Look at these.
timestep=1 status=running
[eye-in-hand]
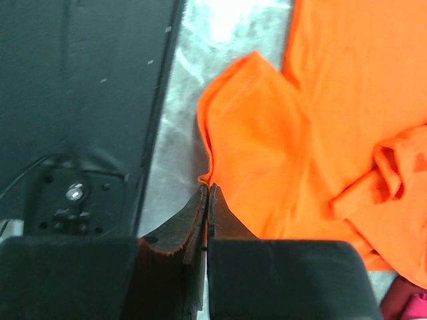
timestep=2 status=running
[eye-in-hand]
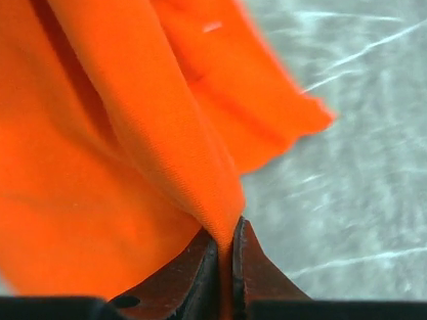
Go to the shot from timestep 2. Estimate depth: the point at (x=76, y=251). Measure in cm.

21.6

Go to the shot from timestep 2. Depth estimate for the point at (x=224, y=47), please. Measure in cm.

26.3

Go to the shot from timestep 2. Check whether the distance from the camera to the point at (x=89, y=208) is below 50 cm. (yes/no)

yes

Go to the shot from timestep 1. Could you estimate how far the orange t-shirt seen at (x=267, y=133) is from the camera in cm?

23.2

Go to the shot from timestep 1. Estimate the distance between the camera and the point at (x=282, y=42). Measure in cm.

21.5

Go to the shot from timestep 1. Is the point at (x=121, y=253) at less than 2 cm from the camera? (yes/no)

no

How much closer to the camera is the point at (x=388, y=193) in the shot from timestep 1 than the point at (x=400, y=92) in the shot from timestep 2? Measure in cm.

5.1

